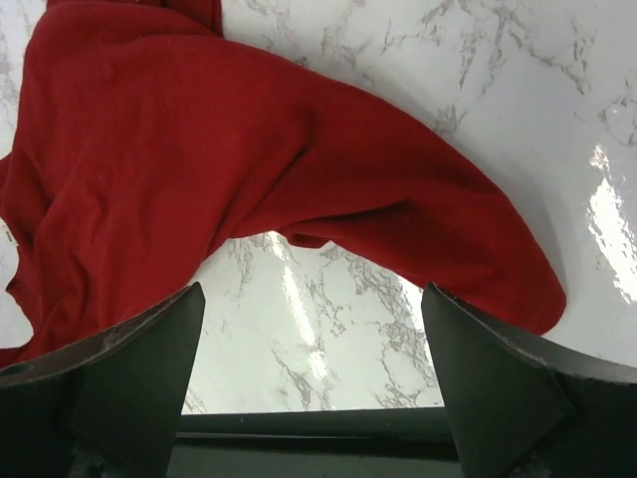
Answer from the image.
Can you tell how far the spot at x=394, y=119 is from the camera?
About 20.1 centimetres.
The spot at x=297, y=324 is how far from the camera?
About 28.2 centimetres.
What depth would a depth sensor at the camera report for the spot at x=217, y=210?
About 25.4 centimetres.
